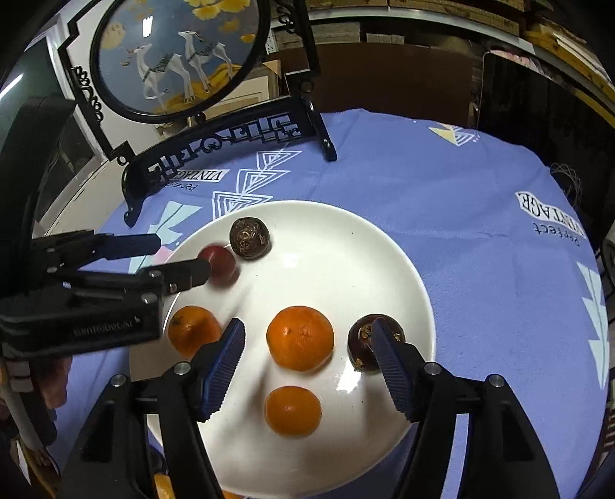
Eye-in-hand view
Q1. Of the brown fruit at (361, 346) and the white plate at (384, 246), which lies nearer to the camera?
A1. the brown fruit

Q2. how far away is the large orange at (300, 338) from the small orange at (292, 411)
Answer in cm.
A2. 4.7 centimeters

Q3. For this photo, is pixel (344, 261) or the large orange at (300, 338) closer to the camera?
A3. the large orange at (300, 338)

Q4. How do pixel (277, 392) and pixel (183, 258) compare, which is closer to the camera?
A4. pixel (277, 392)

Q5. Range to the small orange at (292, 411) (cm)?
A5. 12.2 centimeters

